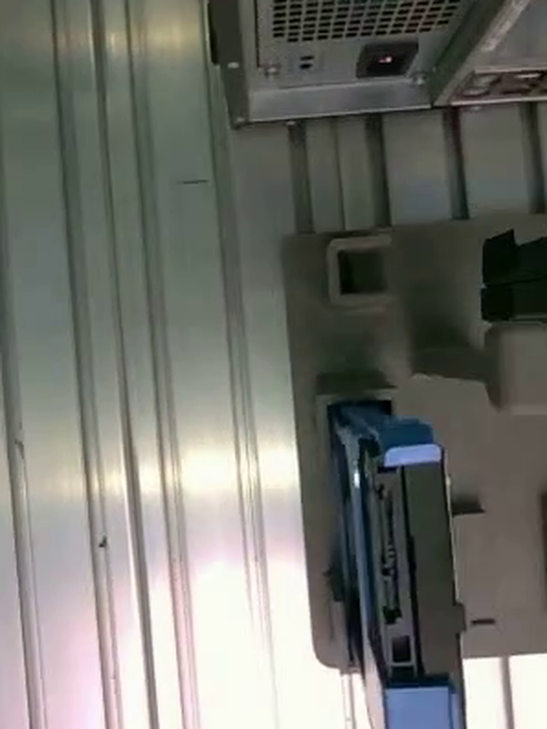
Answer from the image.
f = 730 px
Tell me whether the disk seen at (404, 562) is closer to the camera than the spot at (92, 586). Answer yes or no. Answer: yes
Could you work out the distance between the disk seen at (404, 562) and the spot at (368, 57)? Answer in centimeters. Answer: The distance is about 22.3 centimeters.
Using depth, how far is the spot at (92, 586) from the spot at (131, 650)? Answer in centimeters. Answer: Straight line: 3.9 centimeters.
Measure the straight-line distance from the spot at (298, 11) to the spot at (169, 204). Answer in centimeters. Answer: About 12.9 centimeters.
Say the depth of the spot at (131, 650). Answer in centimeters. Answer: 38.0 centimeters, roughly.
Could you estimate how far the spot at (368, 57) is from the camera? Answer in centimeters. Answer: The camera is 32.5 centimeters from the spot at (368, 57).
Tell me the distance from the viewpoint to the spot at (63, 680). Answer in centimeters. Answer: Depth: 38.0 centimeters.
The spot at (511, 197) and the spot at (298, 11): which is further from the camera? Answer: It would be the spot at (511, 197).
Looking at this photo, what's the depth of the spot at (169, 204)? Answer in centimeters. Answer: Its depth is about 37.3 centimeters.
